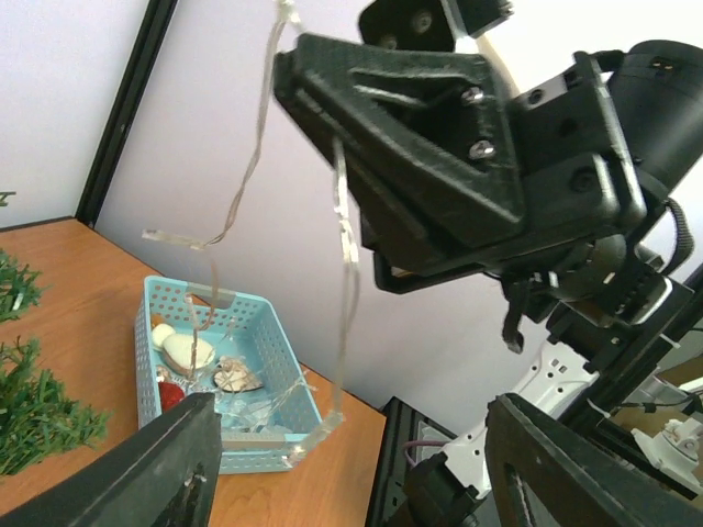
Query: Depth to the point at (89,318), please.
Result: The camera is 619 mm from the point at (89,318).
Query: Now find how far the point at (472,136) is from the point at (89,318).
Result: They're about 648 mm apart.
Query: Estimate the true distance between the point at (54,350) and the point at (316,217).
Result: About 450 mm apart.
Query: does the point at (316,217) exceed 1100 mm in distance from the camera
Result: no
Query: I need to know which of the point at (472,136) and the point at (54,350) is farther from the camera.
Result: The point at (54,350) is farther.
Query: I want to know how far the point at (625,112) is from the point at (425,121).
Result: Around 110 mm.
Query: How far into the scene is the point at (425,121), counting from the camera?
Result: Around 151 mm.
